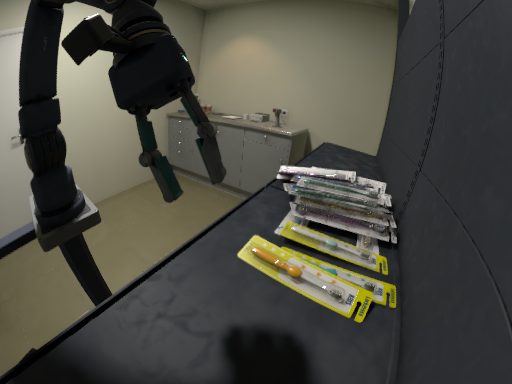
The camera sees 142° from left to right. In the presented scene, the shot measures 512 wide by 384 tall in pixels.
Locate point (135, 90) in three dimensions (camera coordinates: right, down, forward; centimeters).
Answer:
(-10.3, -8.7, 14.1)

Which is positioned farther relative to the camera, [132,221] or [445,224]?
[132,221]

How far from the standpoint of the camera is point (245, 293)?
251 millimetres

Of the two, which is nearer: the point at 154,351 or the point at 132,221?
the point at 154,351

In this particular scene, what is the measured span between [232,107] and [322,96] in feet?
4.088

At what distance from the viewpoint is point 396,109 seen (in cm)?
74.9

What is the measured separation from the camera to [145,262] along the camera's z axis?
1395mm

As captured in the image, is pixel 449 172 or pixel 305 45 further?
pixel 305 45

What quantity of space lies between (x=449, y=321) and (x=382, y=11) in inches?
107.02

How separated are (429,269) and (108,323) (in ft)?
1.361

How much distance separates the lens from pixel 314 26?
1.783 metres

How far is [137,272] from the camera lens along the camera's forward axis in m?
1.291

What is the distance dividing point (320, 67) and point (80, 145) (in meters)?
2.779

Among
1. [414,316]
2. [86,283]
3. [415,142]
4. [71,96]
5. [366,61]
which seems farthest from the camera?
[366,61]

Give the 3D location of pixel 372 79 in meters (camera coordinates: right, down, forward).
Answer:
(1.254, -1.211, 1.745)

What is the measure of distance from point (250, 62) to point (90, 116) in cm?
204.2

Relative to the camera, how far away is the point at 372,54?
1627mm

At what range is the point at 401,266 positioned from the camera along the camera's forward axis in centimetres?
29.7

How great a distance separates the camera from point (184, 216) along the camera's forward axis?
202.3 cm

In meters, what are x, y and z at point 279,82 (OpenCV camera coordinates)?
(0.287, -1.337, 2.266)

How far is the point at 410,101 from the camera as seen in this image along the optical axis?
0.506m

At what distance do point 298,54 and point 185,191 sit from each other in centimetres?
217.7

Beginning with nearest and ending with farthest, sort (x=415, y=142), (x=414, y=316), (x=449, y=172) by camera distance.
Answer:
(x=414, y=316), (x=449, y=172), (x=415, y=142)
